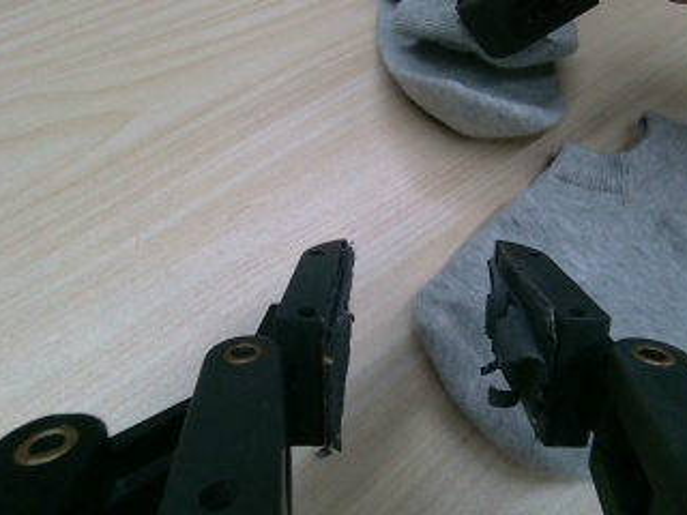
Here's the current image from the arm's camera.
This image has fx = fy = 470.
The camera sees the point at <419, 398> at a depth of 0.125 meters.
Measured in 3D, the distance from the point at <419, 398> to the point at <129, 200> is 0.109 meters.
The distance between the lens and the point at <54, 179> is 0.157 meters.
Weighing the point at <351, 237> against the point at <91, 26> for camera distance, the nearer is the point at <351, 237>.
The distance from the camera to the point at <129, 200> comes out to 0.154 meters.
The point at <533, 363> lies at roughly 0.074 meters from the camera.
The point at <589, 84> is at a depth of 0.192 meters.
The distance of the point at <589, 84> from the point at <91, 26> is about 0.208 meters.
